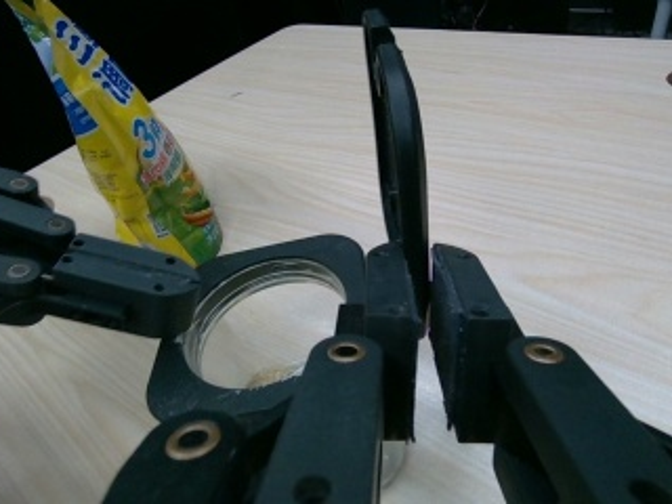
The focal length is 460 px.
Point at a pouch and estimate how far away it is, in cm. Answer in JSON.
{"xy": [124, 135], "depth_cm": 24.5}
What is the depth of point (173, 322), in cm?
14.4
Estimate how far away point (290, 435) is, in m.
0.05
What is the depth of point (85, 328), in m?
0.29
